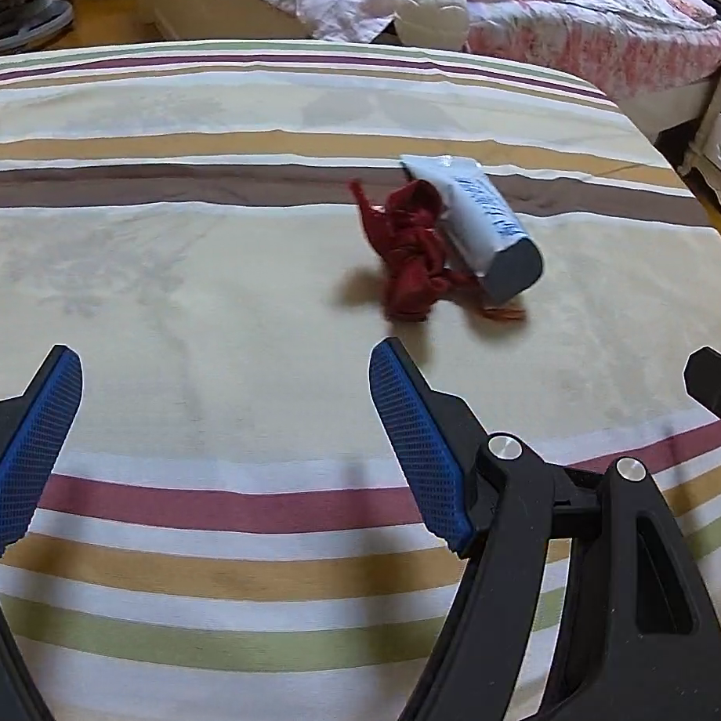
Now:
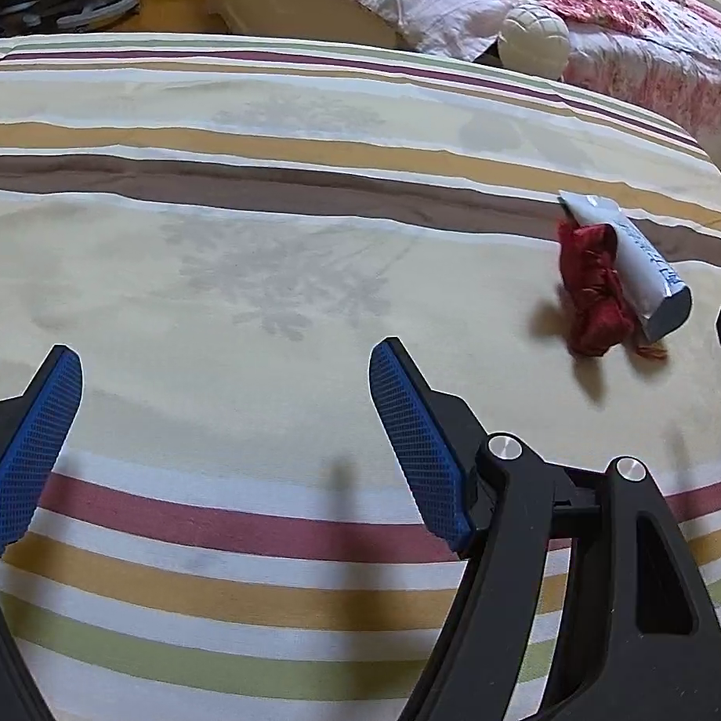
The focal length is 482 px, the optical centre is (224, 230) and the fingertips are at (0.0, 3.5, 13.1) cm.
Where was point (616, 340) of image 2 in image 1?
[431, 300]
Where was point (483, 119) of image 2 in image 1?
[334, 95]
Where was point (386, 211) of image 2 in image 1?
[197, 194]
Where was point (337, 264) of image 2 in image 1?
[139, 247]
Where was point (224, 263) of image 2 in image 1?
[40, 255]
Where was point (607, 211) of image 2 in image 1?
[459, 169]
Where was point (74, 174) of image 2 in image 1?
out of view
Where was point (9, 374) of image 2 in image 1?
out of view
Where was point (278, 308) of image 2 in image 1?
[78, 291]
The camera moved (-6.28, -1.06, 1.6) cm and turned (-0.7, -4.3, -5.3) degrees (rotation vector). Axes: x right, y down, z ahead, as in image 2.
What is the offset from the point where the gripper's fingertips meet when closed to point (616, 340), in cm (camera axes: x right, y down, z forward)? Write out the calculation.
Same point in image 1: (431, 300)
Lens distortion: too large to triangulate
Depth ≈ 12.4 cm
Right of the camera ≈ 13.7 cm
Down from the camera ≈ 3.8 cm
Offset = (right, down, depth) - fingertips = (13.7, 3.8, 12.4) - (0.0, 3.5, 13.1) = (13.7, 0.3, -0.7) cm
Would closing now pinch that exact spot? no
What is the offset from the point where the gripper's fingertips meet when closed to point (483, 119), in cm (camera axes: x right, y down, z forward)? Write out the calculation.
Same point in image 1: (334, 95)
Lens distortion: too large to triangulate
Depth ≈ 25.8 cm
Right of the camera ≈ 15.8 cm
Down from the camera ≈ -6.8 cm
Offset = (right, down, depth) - fingertips = (15.8, -6.8, 25.8) - (0.0, 3.5, 13.1) = (15.8, -10.3, 12.7) cm
Would closing now pinch that exact spot? no
